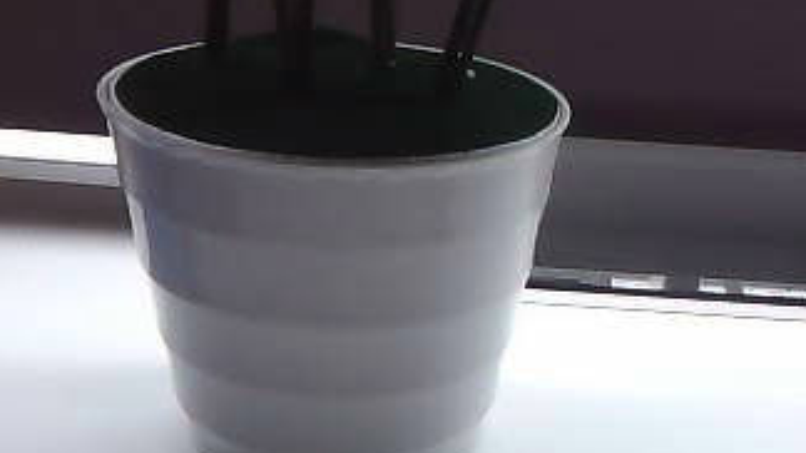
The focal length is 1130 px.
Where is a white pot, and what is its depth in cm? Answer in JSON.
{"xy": [334, 297], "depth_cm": 35.0}
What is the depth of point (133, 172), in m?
0.36
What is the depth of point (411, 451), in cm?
39.4
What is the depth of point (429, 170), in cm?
33.1
